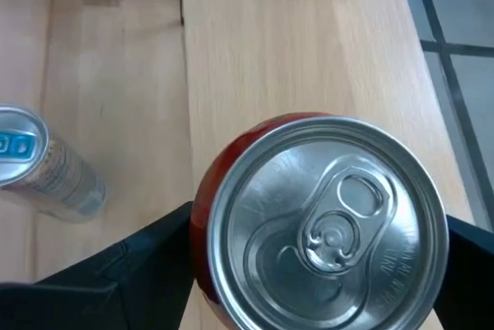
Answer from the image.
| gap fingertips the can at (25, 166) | 178 millimetres |
